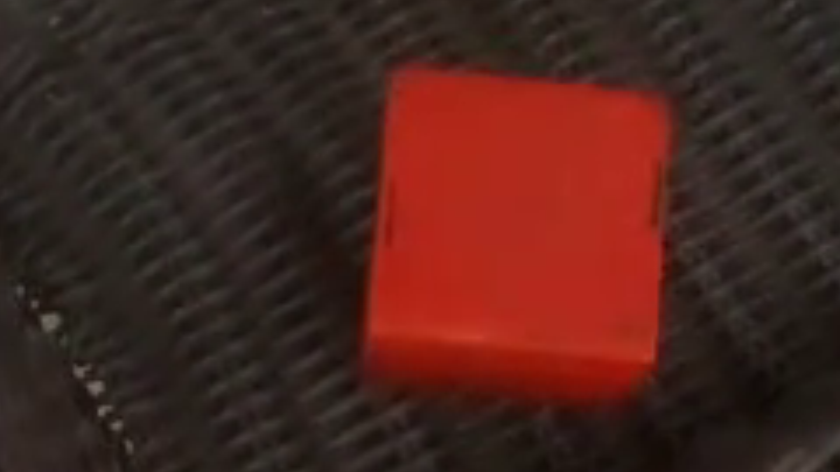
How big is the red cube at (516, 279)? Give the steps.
True size ≈ 5.5 cm
Edge pixels: (505, 393), (536, 83)
Size in pixels = sqrt((536 - 505)^2 + (393 - 83)^2) = 312 px
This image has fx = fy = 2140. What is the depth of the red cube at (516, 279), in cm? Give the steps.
Depth = focal length * true size / size in pixels = 2140 * 5.5 / 312 = 37.7 cm
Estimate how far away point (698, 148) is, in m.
0.44
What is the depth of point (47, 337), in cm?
41.4
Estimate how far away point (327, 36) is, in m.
0.44
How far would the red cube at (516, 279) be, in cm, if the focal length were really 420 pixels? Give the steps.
Depth = focal length * true size / size in pixels = 420 * 5.5 / 312 = 7.4 cm
